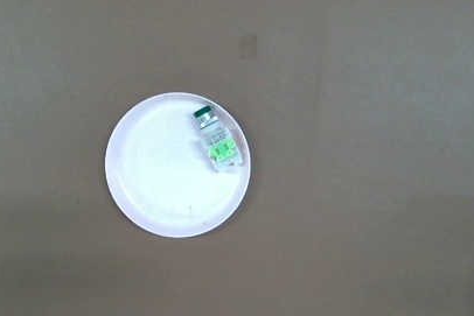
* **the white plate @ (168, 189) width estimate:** 19 cm
